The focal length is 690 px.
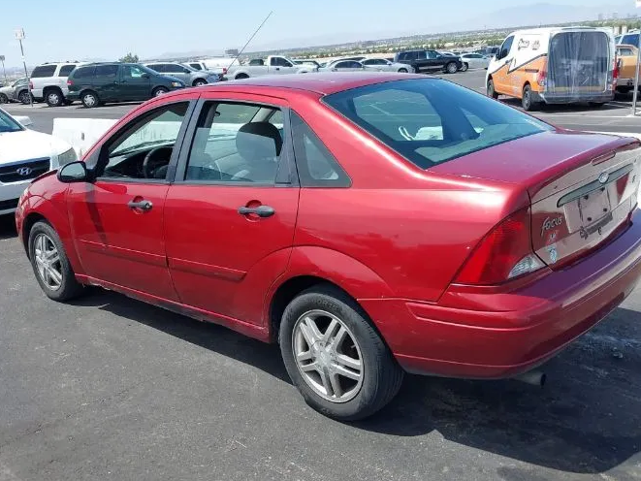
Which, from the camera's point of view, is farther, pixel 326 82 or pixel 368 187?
pixel 326 82

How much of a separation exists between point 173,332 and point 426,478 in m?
2.35

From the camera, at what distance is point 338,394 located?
346 centimetres

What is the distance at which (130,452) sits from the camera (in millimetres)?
3325

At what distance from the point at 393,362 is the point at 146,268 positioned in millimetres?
1830

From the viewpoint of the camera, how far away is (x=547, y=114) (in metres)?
16.9

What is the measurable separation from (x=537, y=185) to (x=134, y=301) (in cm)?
356

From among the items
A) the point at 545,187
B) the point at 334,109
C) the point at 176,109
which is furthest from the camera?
the point at 176,109

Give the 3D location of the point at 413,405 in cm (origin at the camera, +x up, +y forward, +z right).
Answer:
(-86, 362, 48)

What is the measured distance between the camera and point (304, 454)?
3243 millimetres

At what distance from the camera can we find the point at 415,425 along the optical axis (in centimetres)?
345

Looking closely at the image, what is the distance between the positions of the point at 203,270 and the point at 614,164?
7.24ft

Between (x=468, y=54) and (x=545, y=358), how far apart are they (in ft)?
171

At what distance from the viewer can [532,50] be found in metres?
17.3

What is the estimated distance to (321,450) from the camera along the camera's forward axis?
3.27 metres

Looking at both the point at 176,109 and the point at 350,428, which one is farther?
the point at 176,109

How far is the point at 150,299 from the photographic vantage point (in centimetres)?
446

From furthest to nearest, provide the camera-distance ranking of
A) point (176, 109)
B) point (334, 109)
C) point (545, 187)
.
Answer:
point (176, 109), point (334, 109), point (545, 187)

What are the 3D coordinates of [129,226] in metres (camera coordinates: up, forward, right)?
(0.09, 4.32, -1.20)

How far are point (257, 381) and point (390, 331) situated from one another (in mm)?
1203

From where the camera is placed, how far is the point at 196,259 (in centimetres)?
391

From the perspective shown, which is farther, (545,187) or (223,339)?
(223,339)

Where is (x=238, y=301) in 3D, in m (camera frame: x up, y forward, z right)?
(-0.33, 3.79, -0.45)
